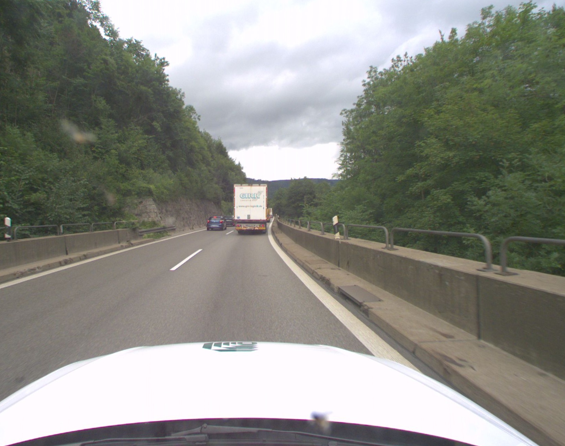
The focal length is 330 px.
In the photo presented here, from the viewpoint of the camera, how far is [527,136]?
567 inches

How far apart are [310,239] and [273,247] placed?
434cm

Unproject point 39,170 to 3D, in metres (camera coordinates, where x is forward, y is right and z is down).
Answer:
(15.30, -12.60, -2.68)

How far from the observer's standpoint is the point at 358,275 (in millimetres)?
7693

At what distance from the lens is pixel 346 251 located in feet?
27.6

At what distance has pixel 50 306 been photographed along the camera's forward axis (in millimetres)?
5360

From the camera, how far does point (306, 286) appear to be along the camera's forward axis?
7.42 meters

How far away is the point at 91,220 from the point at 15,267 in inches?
375

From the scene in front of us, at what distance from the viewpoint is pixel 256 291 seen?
6.83m

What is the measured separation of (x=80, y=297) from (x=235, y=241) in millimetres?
14458

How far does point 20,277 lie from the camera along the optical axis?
7512 mm

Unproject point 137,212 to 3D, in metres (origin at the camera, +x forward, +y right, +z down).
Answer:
(24.35, -11.34, -0.83)

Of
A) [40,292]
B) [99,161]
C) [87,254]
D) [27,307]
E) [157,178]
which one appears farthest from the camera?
[157,178]

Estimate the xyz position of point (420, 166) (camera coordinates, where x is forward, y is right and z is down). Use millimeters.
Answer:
(19522, 7192, -3059)

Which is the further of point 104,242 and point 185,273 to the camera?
point 104,242

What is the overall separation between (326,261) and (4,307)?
25.9 feet

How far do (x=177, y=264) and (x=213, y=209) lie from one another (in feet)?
141

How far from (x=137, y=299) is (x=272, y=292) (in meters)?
2.61

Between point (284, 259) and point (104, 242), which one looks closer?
point (284, 259)

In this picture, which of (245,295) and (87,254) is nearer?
(245,295)

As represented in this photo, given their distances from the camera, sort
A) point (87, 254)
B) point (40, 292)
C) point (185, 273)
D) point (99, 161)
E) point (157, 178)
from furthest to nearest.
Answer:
point (157, 178) → point (99, 161) → point (87, 254) → point (185, 273) → point (40, 292)

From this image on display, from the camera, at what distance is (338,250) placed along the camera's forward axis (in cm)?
907

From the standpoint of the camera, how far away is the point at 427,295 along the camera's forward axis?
16.6 ft
